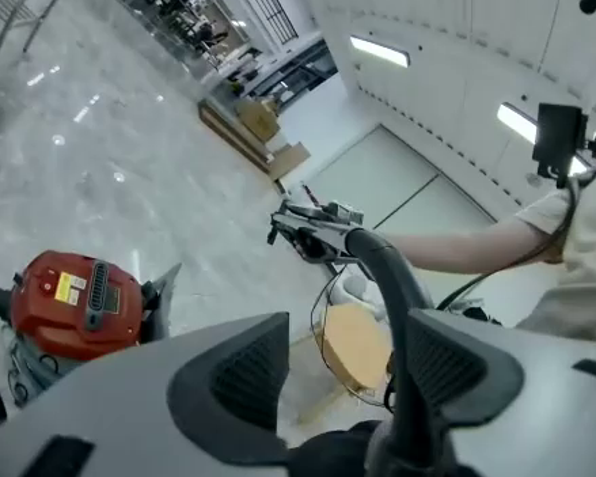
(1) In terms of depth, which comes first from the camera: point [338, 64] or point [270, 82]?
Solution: point [338, 64]
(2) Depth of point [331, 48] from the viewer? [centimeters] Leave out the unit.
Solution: 321
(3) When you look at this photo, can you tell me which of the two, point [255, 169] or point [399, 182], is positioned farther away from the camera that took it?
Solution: point [255, 169]
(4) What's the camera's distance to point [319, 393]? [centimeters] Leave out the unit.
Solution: 122
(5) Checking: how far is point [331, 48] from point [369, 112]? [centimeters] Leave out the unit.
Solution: 162
